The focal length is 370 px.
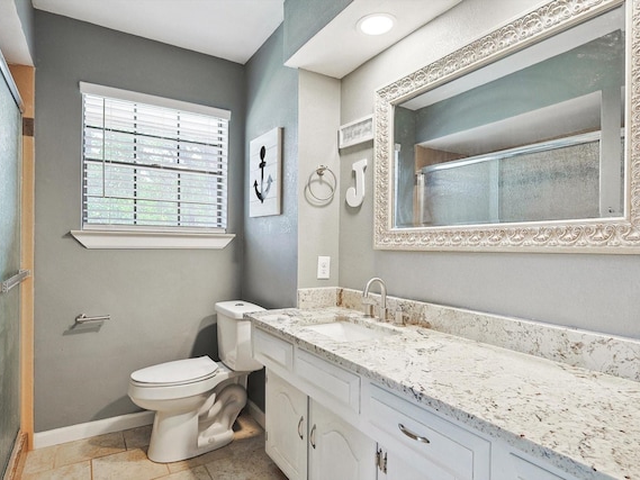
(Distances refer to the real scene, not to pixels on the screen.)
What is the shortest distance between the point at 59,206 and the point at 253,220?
1.18m

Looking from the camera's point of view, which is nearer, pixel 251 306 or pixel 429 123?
pixel 429 123

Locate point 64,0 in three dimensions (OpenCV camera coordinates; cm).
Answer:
(-144, -135, 206)

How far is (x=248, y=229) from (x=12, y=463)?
1.79 m

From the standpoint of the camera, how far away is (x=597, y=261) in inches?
44.3

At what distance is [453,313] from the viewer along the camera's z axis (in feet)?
4.98

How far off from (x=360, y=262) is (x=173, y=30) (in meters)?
1.89

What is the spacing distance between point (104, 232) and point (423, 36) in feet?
6.86

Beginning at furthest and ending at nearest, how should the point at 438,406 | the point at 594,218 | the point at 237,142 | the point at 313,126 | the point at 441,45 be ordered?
the point at 237,142 > the point at 313,126 > the point at 441,45 > the point at 594,218 > the point at 438,406

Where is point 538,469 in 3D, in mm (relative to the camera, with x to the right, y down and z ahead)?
(414, 436, 727)

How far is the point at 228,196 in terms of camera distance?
9.04 feet

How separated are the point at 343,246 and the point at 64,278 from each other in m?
1.70

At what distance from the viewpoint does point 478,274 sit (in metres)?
1.46

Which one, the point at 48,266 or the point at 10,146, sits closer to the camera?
the point at 10,146

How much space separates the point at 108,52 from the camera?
2.34m

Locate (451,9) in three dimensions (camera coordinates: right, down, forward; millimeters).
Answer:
(540, -949, 1562)

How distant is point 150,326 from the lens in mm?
2473

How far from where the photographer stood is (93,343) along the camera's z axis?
2310 mm

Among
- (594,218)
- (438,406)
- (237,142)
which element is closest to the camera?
(438,406)

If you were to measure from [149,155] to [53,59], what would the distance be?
740 mm

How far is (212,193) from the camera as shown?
2.71 meters

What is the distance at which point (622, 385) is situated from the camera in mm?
1006
